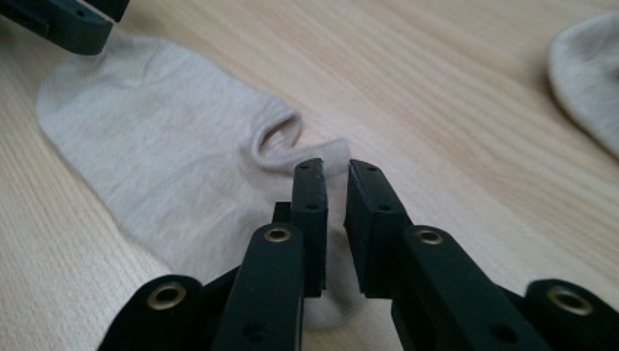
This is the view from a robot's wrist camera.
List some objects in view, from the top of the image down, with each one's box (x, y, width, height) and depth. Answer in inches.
beige sock: [549, 12, 70, 146], 6.2 in
beige sock: [38, 37, 324, 291], 5.2 in

